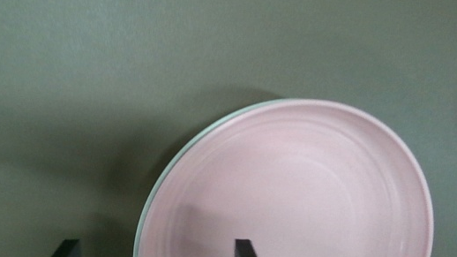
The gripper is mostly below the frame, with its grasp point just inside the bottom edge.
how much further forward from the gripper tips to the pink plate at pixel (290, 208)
Around 7.0 cm forward.
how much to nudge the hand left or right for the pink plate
Maybe 8.7 cm to the right.
